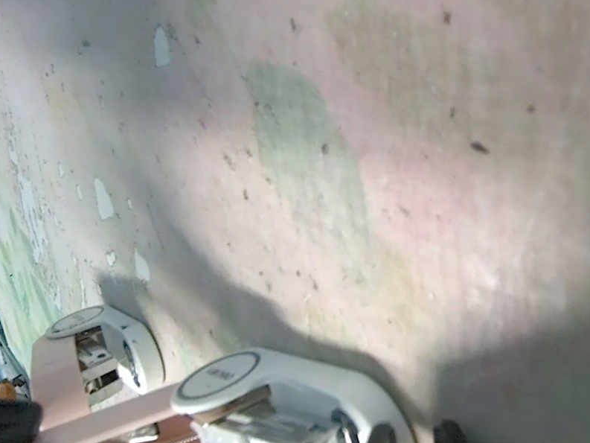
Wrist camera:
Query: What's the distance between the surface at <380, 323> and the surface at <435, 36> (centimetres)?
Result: 5.6 cm
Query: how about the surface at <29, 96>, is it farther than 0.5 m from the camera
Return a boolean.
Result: false
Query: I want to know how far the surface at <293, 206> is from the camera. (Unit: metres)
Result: 0.118 m
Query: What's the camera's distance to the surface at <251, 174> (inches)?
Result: 5.1 in
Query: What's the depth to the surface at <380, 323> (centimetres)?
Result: 10.5 cm
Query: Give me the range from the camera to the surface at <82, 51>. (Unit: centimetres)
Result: 20.3 cm
